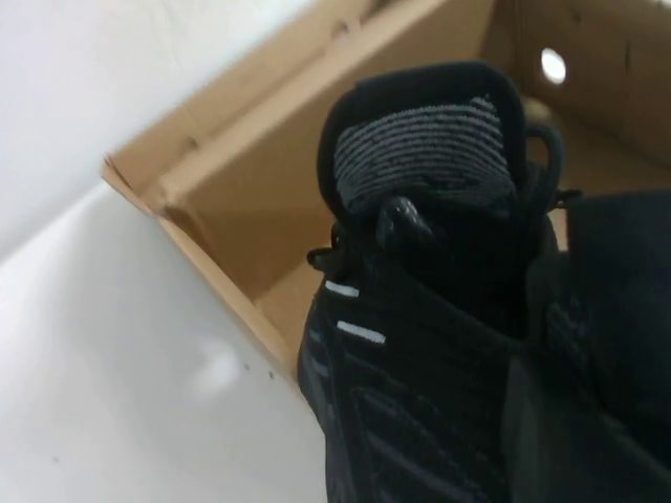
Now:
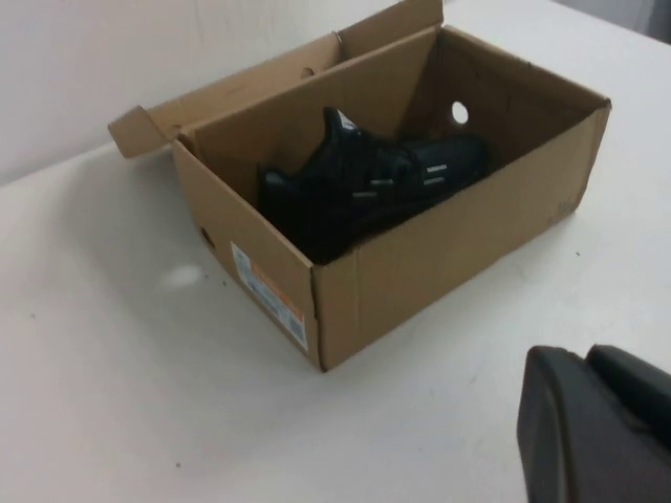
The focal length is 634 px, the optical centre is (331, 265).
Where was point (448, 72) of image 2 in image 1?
[528, 14]
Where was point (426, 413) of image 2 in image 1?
out of view
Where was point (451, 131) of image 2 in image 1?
[543, 92]
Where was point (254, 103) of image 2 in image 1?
[261, 136]
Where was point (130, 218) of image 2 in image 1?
[144, 289]
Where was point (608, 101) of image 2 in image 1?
out of view
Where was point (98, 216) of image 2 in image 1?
[106, 291]
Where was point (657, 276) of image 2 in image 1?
out of view
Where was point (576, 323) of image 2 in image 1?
out of view
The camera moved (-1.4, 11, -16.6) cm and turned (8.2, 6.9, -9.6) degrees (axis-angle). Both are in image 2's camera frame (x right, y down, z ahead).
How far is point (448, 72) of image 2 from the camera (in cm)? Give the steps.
Match in image 1: (528, 14)
Lens distortion: small
With the camera's turn undone = (528, 14) rotated by (-8.2, -6.9, 9.6) degrees = (470, 147)
Parallax in y = 147 - 72 = 75 px
Pixels from centre = 147 - 265 = -118 px
Depth = (focal length · move down - pixels from centre · move ahead) / parallax = (634 · 11 - (-118) · (-16.6)) / 75 = (6974 - 1958.8) / 75 = 5015.2 / 75 = 66.9 cm
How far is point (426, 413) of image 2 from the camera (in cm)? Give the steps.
Match in image 1: out of view, so can't triangulate
Depth by eye ≈ 47.3 cm
